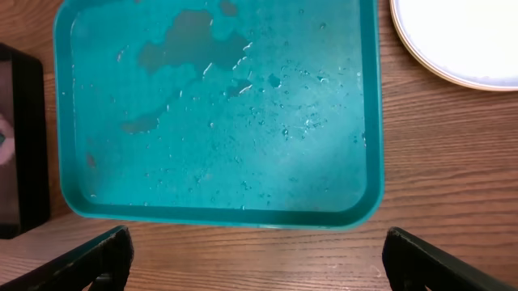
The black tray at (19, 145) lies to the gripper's left.
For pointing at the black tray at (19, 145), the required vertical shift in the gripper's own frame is down.
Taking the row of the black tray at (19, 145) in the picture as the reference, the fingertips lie below it.
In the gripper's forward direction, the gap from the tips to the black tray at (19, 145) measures 25 centimeters.
